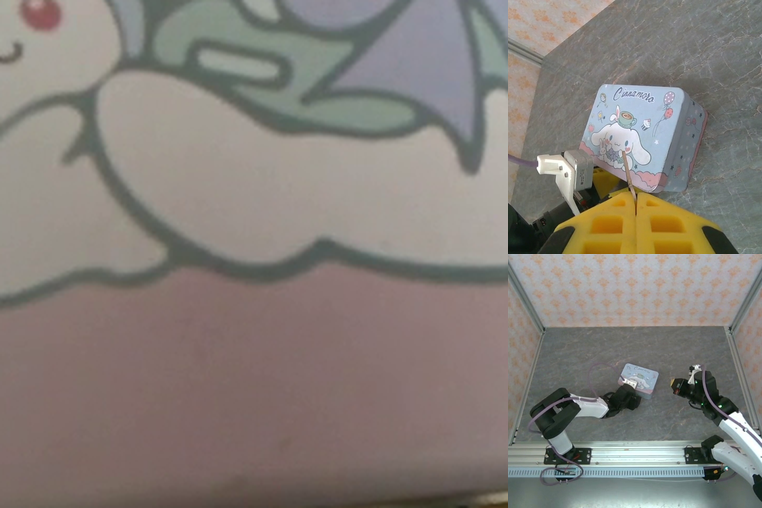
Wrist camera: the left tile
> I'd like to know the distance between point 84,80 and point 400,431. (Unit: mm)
distance from point 84,80 to point 400,431 is roughly 25 mm
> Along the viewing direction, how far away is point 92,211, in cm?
Point 92,211 sits 4.4 cm from the camera.
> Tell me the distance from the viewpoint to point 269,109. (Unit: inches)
Relative to the camera, point 269,109 sits at a depth of 1.8 in.
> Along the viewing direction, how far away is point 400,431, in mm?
In camera coordinates, point 400,431 has a depth of 42 mm.
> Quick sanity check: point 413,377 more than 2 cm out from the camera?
yep
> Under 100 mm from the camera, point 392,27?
yep
